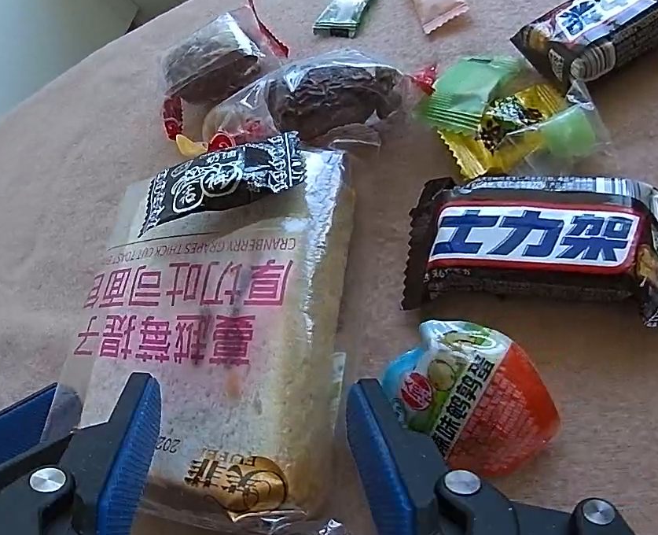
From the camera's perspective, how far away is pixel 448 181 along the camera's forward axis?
0.462 feet

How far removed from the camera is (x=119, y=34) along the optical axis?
2.252 ft

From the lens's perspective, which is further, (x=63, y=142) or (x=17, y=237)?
(x=63, y=142)

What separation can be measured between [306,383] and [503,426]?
4.7 cm

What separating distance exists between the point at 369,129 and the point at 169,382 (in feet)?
0.326

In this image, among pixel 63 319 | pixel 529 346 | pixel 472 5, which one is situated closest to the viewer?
pixel 529 346

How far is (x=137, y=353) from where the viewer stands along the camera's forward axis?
130 millimetres

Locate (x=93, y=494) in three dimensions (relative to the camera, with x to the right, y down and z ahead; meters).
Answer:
(-0.038, 0.039, 0.069)

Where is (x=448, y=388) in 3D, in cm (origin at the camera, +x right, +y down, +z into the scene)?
(2.7, 2.7, 10.5)

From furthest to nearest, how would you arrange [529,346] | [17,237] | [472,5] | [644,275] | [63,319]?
1. [17,237]
2. [63,319]
3. [472,5]
4. [529,346]
5. [644,275]

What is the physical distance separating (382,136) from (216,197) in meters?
0.068

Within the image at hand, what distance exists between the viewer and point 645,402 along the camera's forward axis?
0.096 m

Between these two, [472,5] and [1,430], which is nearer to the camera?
[1,430]

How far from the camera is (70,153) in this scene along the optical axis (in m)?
0.291

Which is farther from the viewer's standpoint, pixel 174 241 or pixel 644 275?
pixel 174 241

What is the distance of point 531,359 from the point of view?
0.376ft

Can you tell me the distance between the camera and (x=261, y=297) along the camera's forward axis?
0.398 ft

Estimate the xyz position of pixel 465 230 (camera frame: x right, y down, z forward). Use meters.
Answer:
(0.035, -0.009, 0.120)

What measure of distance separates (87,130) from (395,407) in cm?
28.5

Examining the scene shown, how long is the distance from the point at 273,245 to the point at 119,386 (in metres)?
0.061

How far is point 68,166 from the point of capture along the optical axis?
11.23 inches

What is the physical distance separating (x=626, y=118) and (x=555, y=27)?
1.42 inches

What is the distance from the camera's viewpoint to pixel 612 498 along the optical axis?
3.55 inches
